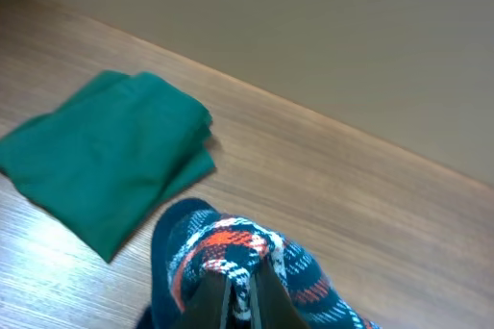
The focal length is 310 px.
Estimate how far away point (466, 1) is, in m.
0.388
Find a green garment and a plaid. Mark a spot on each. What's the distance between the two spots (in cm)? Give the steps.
Green garment: at (100, 157), depth ≈ 41.5 cm
Plaid: at (219, 252), depth ≈ 8.8 cm
Gap across the image ≈ 18.7 cm
Depth gap = 41.5 − 8.8 = 32.7 cm
Straight-line distance = √(gap across the image² + depth gap²) = √(18.7² + 32.7²) = 37.7 cm
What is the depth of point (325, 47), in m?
0.505
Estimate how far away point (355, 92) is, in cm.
55.6
